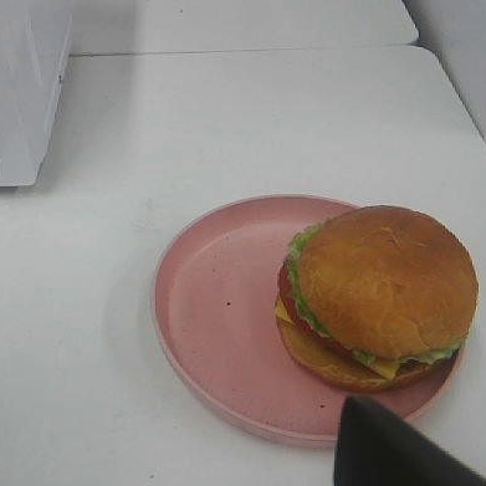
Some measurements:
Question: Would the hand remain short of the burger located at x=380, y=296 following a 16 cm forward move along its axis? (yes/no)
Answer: Yes

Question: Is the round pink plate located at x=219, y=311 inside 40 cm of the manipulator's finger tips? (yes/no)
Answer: Yes

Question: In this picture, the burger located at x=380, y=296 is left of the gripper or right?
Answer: Right

